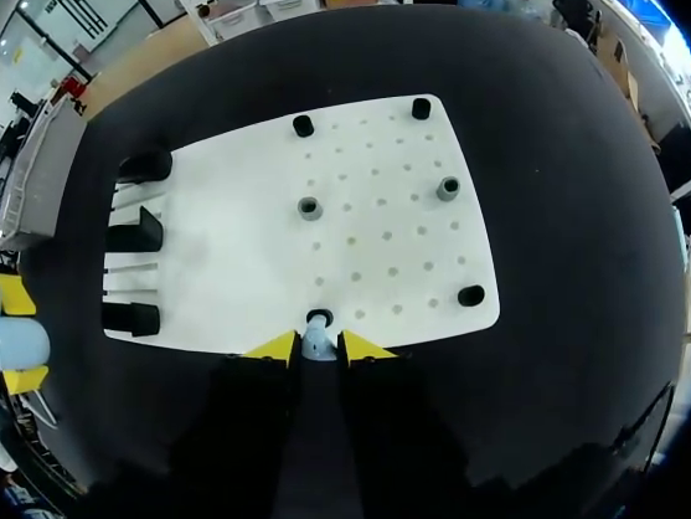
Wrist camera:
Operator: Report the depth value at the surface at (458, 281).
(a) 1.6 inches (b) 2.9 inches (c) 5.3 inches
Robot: c
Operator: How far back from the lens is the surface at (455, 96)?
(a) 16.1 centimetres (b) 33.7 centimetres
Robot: a
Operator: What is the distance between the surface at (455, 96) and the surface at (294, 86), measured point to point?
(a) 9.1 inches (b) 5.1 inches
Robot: b
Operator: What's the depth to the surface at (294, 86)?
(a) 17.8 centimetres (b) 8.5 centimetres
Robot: a
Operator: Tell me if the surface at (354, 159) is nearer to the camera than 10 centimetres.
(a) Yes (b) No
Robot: b
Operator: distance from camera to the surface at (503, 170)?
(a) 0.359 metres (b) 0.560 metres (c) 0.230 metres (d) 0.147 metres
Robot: d
